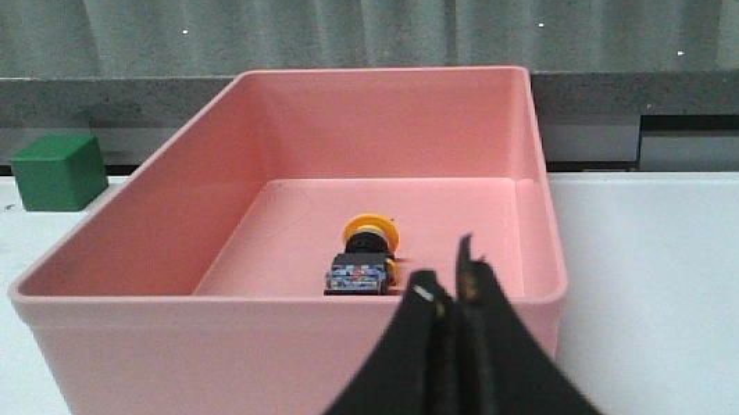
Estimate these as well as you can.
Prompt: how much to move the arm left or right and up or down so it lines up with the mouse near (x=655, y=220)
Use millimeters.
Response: Mouse not found.

Prompt: If we only count the gripper's forward direction, how far is the pink bin near (x=293, y=371) from the fingertips, in millimeters?
Response: 143 mm.

